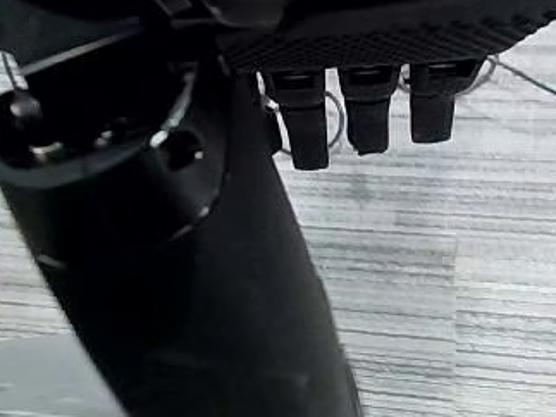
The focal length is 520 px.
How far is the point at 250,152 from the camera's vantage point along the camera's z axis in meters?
0.074

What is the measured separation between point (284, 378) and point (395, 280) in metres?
0.499

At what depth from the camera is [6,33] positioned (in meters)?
0.067

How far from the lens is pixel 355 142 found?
0.512 ft

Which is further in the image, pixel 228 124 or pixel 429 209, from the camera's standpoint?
pixel 429 209

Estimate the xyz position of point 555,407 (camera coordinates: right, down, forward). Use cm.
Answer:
(27.4, 19.6, 51.5)

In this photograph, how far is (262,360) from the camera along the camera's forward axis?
0.081 metres

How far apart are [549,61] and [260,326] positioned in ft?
2.052

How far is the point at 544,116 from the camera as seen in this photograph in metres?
0.572

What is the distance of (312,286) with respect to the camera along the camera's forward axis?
3.45 inches

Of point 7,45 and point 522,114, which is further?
point 522,114

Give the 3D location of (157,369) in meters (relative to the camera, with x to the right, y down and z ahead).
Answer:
(-0.017, 0.023, 0.076)

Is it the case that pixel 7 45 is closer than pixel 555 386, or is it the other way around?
pixel 7 45

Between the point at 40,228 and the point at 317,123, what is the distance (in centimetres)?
9.2

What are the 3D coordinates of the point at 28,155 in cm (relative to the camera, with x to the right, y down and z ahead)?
(-3.0, -0.6, 6.4)

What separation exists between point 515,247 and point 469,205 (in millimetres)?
64

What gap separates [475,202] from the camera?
0.566 metres

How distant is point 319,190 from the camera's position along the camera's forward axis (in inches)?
23.56

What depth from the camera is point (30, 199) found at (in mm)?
61

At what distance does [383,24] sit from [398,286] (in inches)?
20.64

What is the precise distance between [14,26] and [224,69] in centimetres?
2.6
